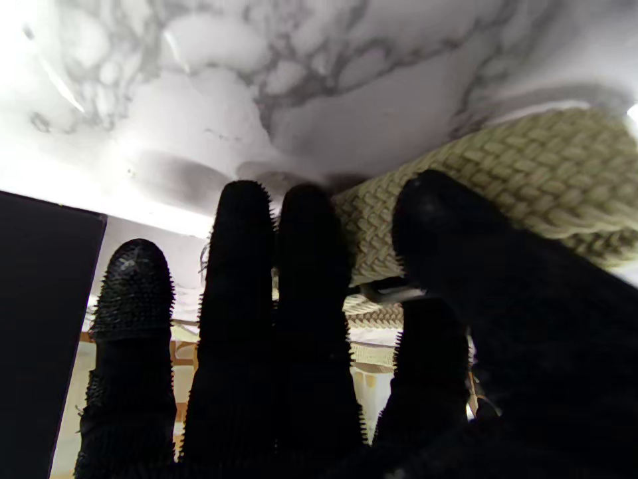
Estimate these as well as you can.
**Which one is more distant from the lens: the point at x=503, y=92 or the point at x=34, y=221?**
the point at x=34, y=221

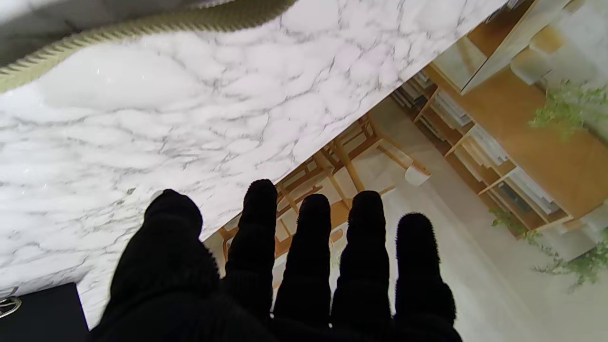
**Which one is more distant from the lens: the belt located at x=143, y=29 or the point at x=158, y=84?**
the point at x=158, y=84

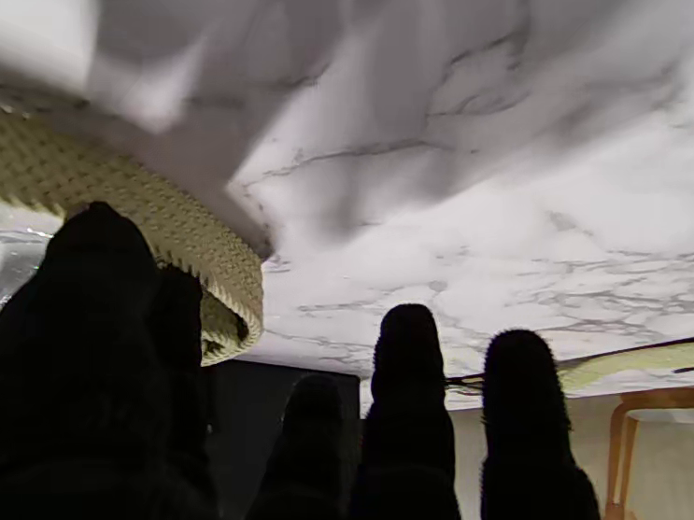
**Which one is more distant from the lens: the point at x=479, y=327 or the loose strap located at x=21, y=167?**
the point at x=479, y=327

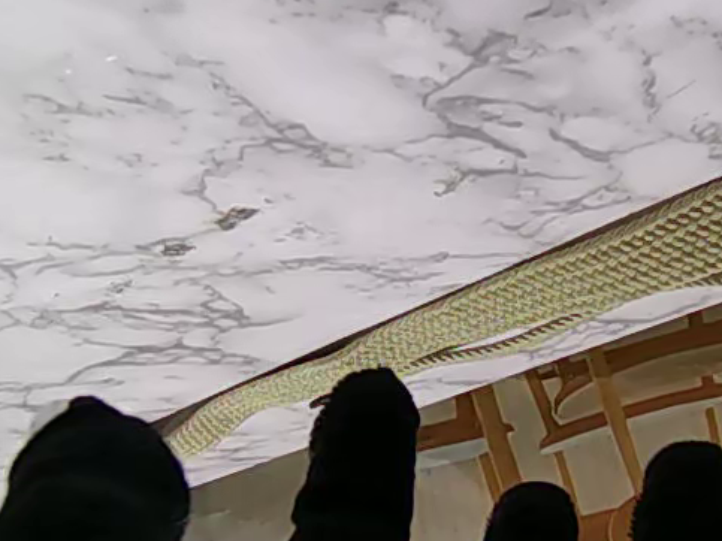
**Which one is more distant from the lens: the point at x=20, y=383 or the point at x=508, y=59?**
the point at x=20, y=383

